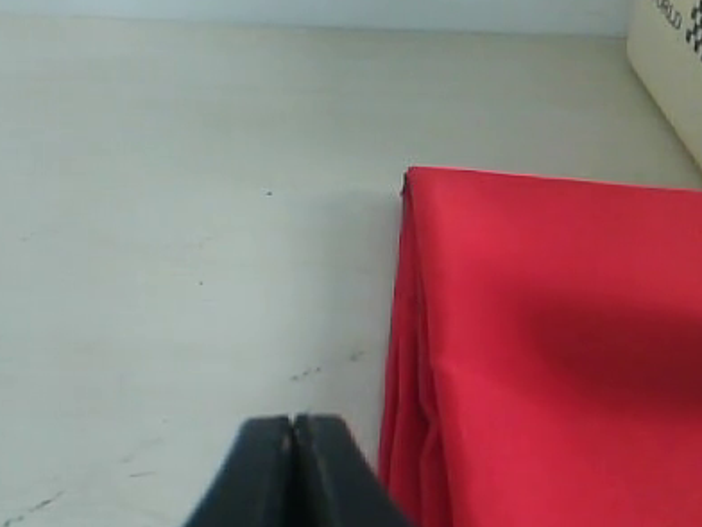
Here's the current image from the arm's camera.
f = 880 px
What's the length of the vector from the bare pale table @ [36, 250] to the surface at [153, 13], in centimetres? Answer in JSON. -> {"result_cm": 28}
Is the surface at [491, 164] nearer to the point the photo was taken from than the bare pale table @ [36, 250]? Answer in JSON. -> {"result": false}
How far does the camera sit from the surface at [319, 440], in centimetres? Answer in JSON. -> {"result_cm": 11}
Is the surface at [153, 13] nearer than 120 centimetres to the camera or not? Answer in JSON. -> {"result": true}
